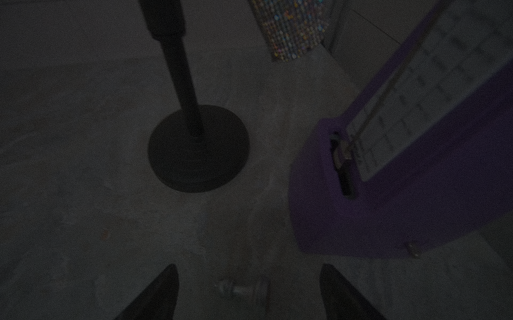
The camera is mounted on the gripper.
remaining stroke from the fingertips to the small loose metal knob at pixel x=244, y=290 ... 0.7 inches
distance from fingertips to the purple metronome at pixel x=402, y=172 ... 3.4 inches
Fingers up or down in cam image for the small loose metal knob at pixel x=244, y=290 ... Down
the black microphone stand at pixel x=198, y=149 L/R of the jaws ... Left
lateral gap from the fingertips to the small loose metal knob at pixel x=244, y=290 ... Left by 0.2 inches
